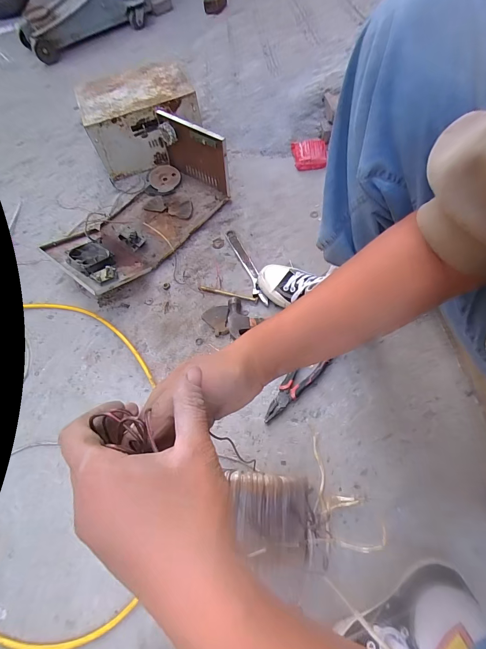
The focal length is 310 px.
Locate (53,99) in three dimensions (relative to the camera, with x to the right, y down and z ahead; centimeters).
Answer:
(-66.3, -78.5, 108.7)

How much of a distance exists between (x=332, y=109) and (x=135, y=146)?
0.545m

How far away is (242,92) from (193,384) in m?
1.075

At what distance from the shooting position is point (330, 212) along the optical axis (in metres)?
0.437

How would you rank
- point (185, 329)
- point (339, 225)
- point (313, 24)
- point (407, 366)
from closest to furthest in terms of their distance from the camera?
point (339, 225) → point (407, 366) → point (185, 329) → point (313, 24)

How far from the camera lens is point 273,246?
0.767 meters

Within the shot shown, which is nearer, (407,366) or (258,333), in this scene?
(258,333)

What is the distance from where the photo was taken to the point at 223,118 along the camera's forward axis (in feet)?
3.104

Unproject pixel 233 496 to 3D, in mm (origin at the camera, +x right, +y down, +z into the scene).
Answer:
(-12, 208, 376)

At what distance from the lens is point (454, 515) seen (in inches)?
19.43

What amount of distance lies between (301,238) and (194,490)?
69.0cm

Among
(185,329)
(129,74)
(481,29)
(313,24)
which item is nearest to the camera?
(481,29)

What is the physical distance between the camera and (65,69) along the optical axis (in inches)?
45.49

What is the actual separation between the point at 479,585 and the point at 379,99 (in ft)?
2.137

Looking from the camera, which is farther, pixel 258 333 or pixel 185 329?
pixel 185 329

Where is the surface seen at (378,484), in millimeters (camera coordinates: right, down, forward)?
(226, 266, 518)

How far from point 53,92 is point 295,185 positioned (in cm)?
95.7

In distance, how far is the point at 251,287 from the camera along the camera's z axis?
2.335ft

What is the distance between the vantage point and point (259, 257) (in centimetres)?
75.1

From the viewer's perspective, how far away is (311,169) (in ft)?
2.866

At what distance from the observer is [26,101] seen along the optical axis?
108.7 centimetres

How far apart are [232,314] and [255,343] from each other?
390 mm

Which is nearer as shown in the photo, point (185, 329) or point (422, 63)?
point (422, 63)
